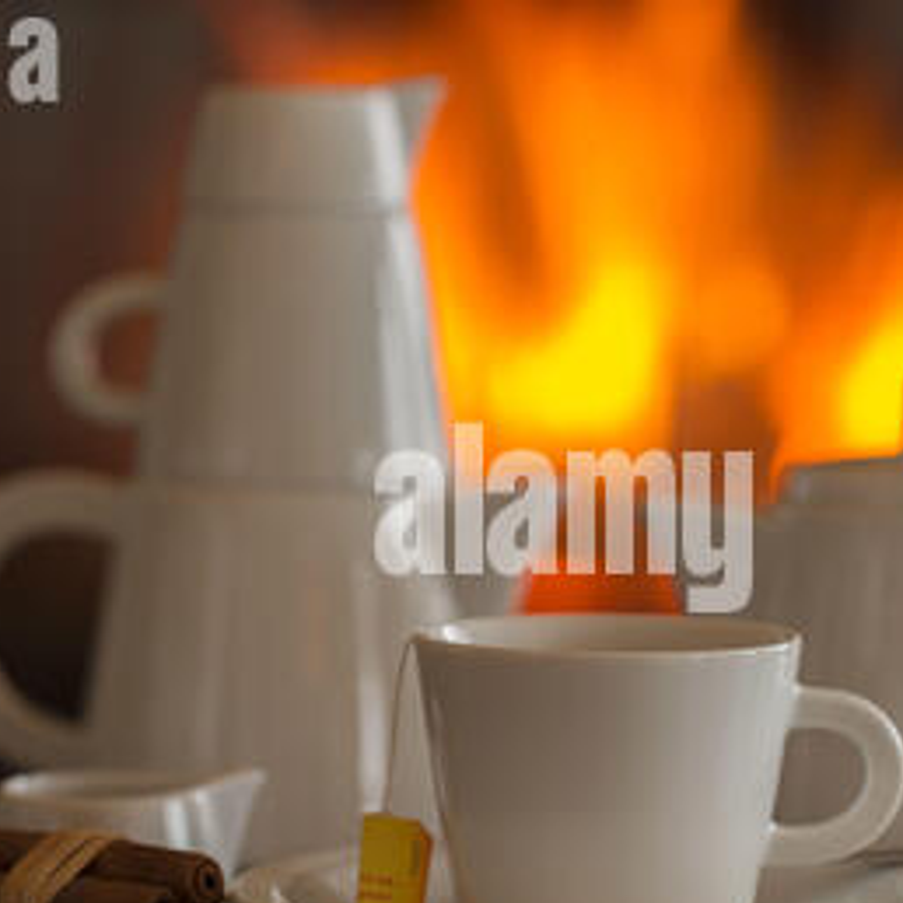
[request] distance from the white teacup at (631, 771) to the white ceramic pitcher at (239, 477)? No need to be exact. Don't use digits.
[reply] Two hundred thirty-three millimetres
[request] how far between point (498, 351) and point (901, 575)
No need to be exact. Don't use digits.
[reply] Three hundred forty-seven millimetres
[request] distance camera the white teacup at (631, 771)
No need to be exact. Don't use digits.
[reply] Seven hundred seventy-six millimetres
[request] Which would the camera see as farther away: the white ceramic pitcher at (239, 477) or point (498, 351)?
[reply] Point (498, 351)
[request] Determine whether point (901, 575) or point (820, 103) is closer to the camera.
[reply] Point (901, 575)
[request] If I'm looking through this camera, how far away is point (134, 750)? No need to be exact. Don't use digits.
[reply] Nine hundred eighty millimetres
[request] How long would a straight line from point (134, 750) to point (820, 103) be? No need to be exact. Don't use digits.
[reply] Three hundred fifty-eight millimetres
